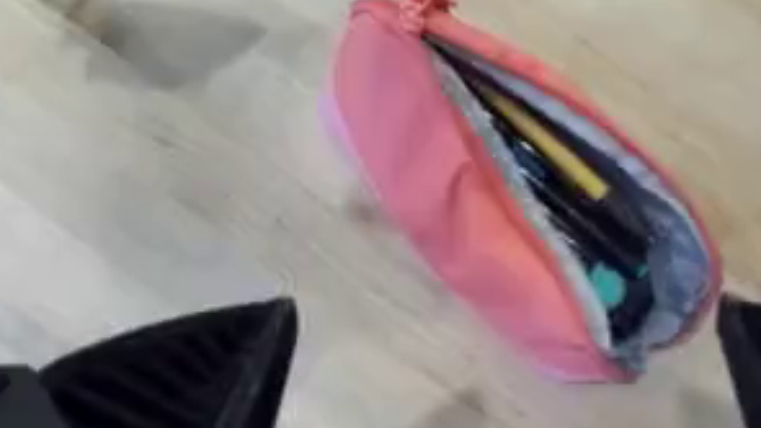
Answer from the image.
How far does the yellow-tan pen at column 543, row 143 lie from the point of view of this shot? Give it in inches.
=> 18.2 in.
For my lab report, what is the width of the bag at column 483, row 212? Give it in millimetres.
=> 113 mm.
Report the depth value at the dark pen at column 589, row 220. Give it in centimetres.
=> 47.1 cm.
